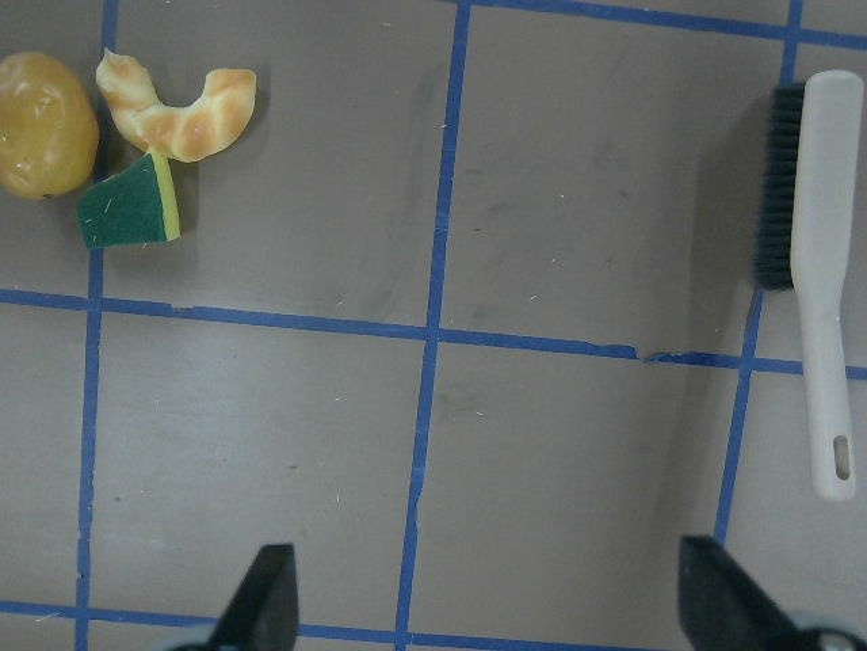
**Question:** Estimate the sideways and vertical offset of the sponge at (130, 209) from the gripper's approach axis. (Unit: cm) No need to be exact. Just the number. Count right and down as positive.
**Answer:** [-22, -11]

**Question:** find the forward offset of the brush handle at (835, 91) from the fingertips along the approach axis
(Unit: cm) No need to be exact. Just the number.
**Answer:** 28

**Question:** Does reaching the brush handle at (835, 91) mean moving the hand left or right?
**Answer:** right

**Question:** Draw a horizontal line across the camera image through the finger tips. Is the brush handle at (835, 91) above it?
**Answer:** yes

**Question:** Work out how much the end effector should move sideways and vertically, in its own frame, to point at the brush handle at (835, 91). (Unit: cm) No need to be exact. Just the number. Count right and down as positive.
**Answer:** [25, -19]

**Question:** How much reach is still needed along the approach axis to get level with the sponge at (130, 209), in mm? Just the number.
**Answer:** 267

